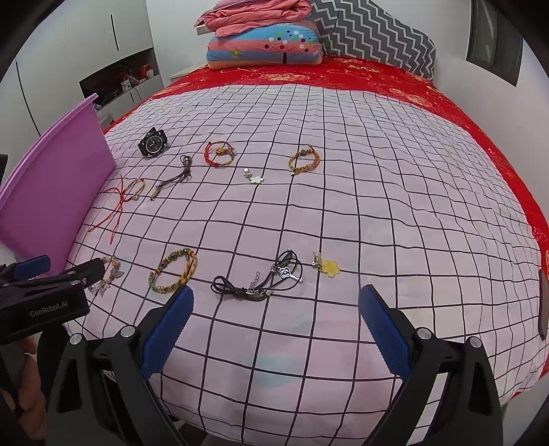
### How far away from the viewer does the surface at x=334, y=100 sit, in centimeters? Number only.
51

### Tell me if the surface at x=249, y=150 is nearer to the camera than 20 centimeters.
No.

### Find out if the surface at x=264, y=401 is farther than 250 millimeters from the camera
No.

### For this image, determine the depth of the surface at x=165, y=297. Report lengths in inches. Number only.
8

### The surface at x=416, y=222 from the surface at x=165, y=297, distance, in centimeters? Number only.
33

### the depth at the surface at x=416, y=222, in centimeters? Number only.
25

